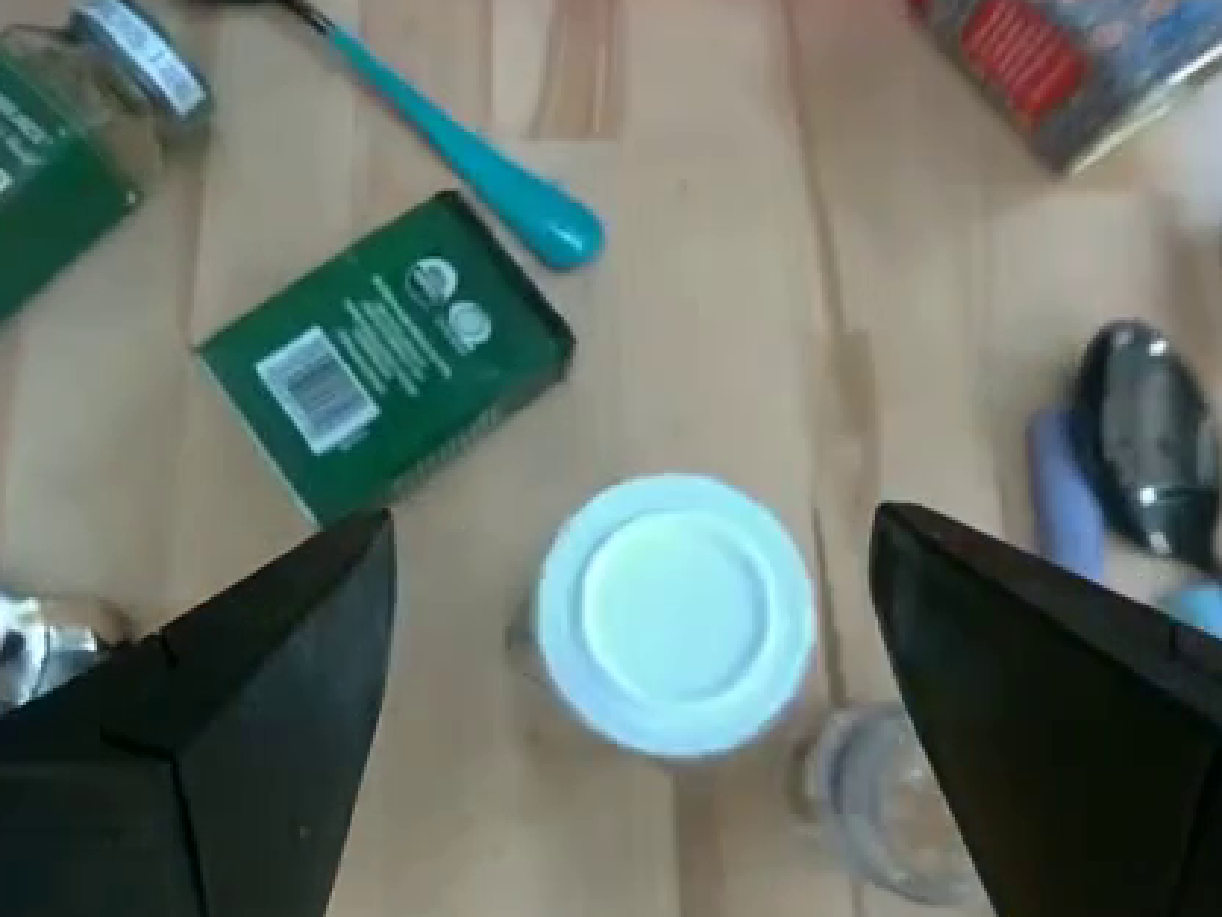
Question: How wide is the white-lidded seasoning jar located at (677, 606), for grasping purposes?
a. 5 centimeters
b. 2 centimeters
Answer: a

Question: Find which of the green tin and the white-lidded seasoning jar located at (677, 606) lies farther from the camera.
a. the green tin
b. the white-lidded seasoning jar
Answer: a

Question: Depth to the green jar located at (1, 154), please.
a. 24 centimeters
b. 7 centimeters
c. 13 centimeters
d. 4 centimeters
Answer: a

